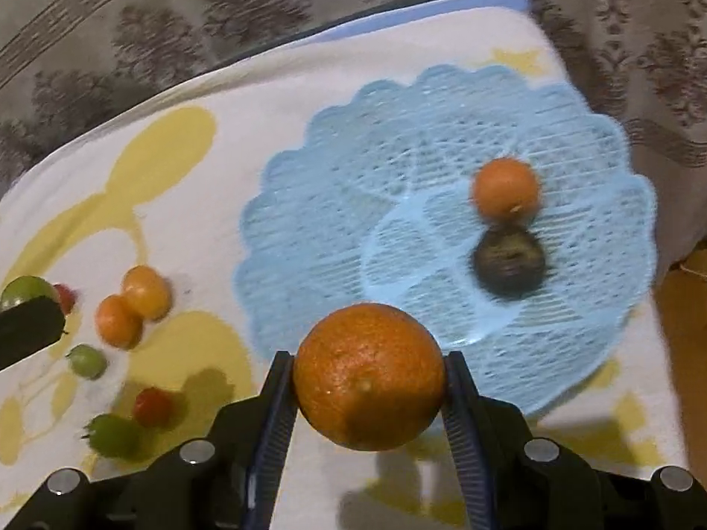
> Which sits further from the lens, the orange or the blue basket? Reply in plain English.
The blue basket is the farther one.
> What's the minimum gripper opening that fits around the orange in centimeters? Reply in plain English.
Something like 3.8cm.
